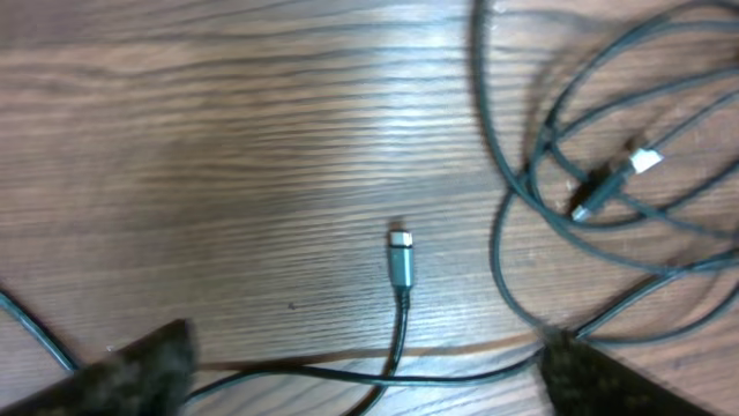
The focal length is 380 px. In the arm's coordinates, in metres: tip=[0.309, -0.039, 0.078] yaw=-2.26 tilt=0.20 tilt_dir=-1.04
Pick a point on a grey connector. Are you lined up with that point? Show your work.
Grey connector: pixel (401, 238)
Where the gripper would land: (356, 230)
Gap right in the picture ≈ 0.022 m
Gap up in the picture ≈ -0.004 m
Picture right, in the arm's axes = (cos(yaw), sin(yaw)) = (cos(-2.26), sin(-2.26)) = (-0.636, -0.772)
Picture up, in the arm's axes = (-sin(yaw), cos(yaw)) = (0.772, -0.636)
Move = gap right · picture right + gap up · picture up = 0.022 · (-0.636, -0.772) + (-0.004) · (0.772, -0.636) = (-0.017, -0.014) m
Goal = tip + move = (0.309, -0.039) + (-0.017, -0.014) = (0.292, -0.053) m
Length of the move = √((-0.017)² + (-0.014)²) = 0.022 m
Lined up (within 0.02 m)? 0.022 ≥ 0.02, so no
